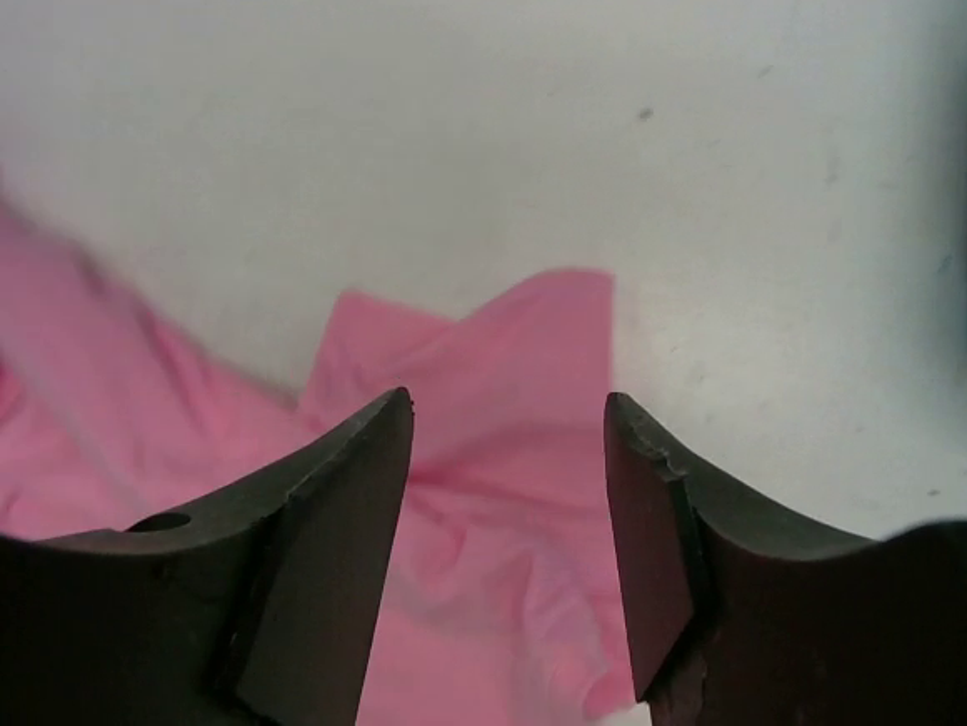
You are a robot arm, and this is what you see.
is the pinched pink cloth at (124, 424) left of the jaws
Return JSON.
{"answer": true}
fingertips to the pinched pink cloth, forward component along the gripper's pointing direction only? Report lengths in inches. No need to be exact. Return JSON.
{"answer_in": 5}
